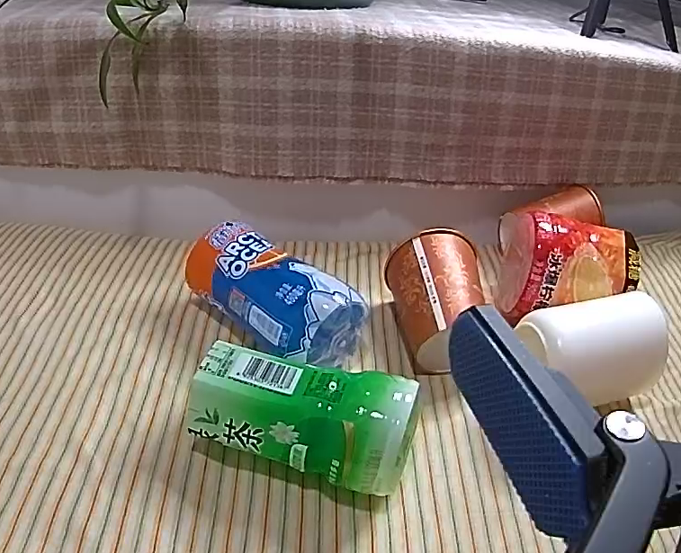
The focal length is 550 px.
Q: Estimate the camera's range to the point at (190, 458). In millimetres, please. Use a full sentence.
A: The point at (190, 458) appears at a camera distance of 306 millimetres.
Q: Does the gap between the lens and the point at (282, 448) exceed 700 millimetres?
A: no
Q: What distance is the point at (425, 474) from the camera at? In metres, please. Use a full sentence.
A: From the lens, the point at (425, 474) is about 0.317 metres away.
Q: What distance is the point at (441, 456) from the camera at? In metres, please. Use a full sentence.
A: From the lens, the point at (441, 456) is about 0.328 metres away.
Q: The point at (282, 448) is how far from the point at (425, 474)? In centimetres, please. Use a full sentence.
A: The straight-line distance between the point at (425, 474) and the point at (282, 448) is 9.3 centimetres.
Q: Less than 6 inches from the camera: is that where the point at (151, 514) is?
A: no
